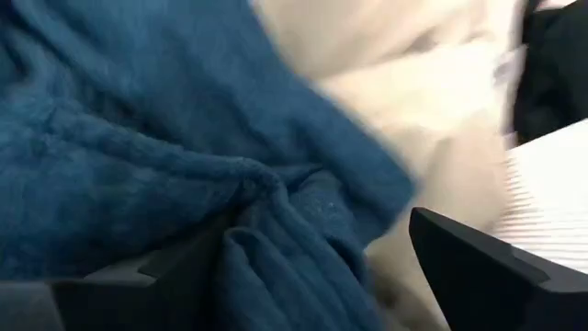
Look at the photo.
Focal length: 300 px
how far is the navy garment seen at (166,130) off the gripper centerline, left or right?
left 0.050 m
